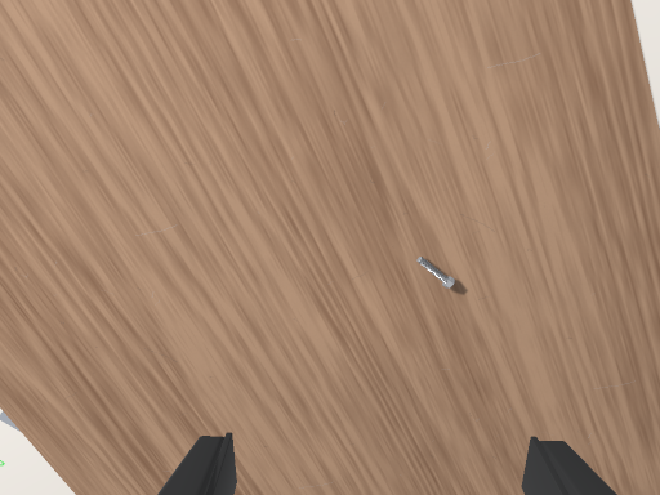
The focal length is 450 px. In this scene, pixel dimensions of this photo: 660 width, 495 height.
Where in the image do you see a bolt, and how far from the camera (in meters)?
[437, 273], 0.195 meters

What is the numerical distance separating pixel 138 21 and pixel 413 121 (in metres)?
0.11

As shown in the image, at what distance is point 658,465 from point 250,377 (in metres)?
0.21

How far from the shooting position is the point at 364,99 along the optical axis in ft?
0.57

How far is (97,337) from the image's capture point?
0.21 metres

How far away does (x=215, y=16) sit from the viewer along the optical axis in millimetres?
166

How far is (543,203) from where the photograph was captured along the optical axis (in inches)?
7.33

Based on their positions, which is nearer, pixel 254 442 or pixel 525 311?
pixel 525 311

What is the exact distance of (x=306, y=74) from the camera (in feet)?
0.56

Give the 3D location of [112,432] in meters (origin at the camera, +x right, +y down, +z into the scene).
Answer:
(-0.113, 0.096, 0.235)

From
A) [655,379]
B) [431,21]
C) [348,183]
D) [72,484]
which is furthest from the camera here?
[72,484]

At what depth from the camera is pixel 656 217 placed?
0.19 metres

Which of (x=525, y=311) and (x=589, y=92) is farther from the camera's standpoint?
(x=525, y=311)

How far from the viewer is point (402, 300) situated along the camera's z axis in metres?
0.20

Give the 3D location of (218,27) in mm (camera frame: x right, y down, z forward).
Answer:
(-41, -81, 167)

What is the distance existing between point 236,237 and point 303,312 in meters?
0.05

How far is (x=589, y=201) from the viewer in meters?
0.19

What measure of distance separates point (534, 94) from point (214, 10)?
124 mm
